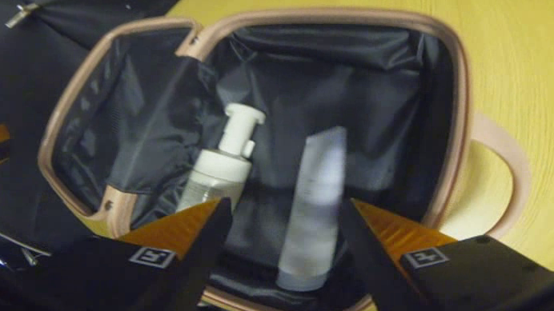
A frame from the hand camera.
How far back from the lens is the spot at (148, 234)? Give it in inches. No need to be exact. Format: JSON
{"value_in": 4}

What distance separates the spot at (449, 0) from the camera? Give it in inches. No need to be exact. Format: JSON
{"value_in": 7}

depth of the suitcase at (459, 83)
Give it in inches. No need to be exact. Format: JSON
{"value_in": 5}

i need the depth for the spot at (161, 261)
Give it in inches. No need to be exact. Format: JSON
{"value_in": 3}

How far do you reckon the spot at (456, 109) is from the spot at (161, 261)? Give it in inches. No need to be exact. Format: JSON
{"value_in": 7}

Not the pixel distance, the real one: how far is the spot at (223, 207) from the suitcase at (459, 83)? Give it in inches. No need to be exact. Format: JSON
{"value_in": 7}

